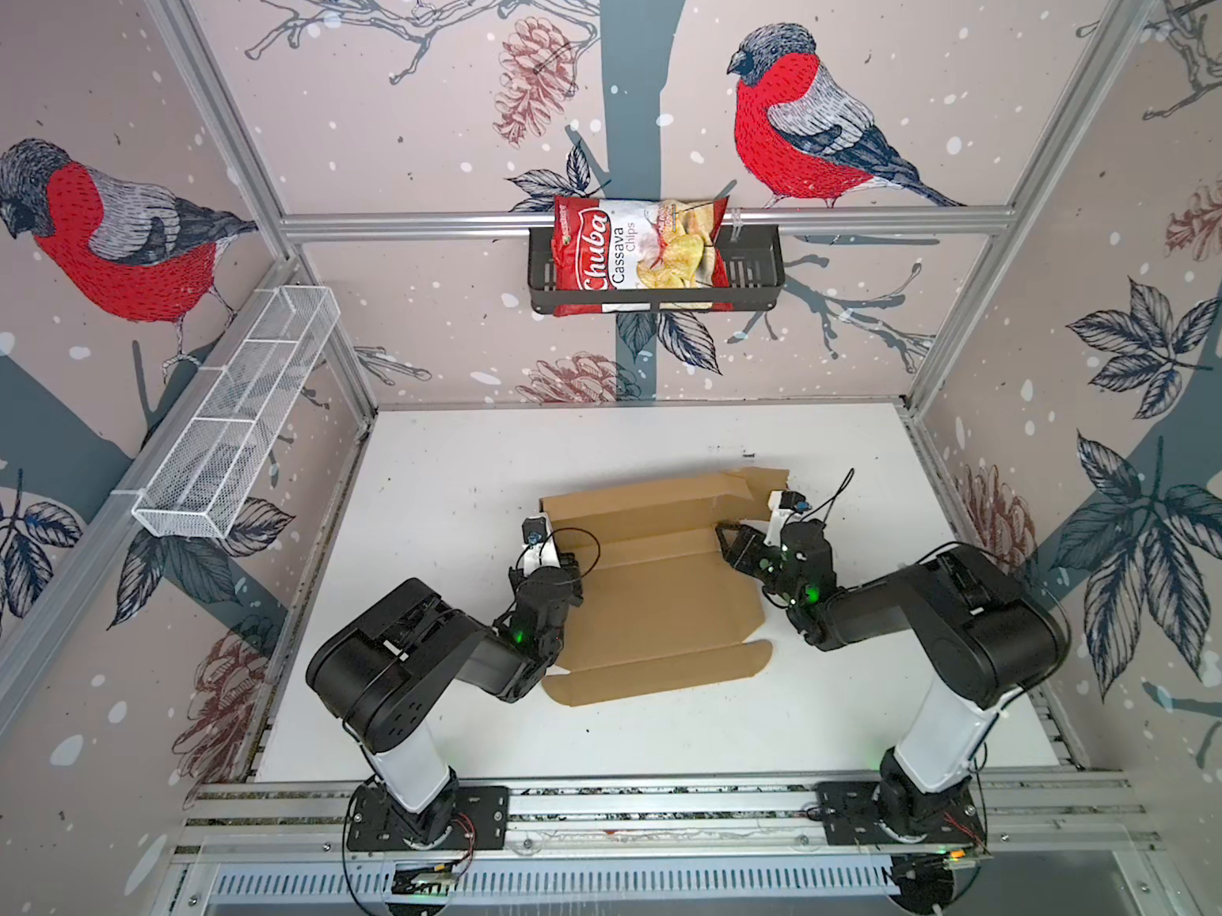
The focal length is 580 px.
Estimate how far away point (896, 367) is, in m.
1.21
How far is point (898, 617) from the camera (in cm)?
58.7
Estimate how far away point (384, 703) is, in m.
0.46
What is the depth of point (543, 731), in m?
0.83
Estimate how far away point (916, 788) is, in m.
0.64
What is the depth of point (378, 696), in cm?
45.8
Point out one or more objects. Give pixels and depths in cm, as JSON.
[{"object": "aluminium mounting rail", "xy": [651, 815], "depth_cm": 76.1}]
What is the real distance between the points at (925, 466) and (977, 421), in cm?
12.5
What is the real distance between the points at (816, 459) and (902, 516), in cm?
18.5
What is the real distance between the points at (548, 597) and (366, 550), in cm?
47.1
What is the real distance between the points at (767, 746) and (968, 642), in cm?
41.3
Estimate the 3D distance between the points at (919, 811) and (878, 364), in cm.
84.3
